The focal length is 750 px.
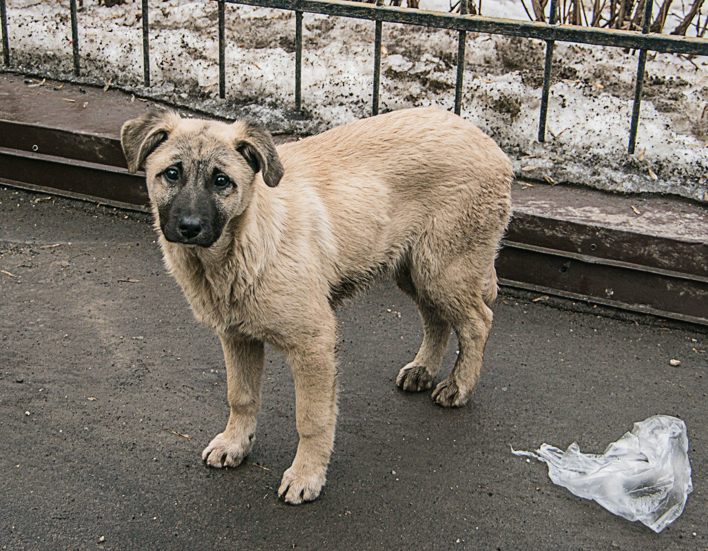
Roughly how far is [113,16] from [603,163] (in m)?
5.20

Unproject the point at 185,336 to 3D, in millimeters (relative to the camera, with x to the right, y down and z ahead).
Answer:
(-1085, 395, 4820)

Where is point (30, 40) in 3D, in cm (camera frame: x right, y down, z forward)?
(-324, -236, 749)

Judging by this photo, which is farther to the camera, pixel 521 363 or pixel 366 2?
pixel 366 2

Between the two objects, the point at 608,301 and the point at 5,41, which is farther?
the point at 5,41

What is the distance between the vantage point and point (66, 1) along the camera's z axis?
802 centimetres

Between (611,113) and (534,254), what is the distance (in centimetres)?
174

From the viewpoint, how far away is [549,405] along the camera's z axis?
436cm

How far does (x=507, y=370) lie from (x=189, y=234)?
2.44 meters

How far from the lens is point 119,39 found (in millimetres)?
7383

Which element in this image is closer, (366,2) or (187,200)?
(187,200)

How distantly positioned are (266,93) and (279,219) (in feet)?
11.9

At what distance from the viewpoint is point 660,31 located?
22.1 ft

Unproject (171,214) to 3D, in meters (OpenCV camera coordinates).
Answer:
(-0.76, -0.25, 3.10)

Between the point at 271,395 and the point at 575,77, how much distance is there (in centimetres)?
421

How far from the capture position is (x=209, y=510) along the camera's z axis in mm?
3492

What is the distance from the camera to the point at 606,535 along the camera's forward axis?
3453 millimetres

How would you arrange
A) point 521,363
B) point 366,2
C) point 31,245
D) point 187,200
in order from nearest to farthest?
point 187,200, point 521,363, point 31,245, point 366,2

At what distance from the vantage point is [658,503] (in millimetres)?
3594

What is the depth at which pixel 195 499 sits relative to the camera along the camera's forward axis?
356 centimetres

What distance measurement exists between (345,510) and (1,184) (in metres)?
4.56

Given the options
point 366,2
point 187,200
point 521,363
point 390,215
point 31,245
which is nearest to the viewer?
point 187,200

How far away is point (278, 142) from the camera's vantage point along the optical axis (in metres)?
6.11
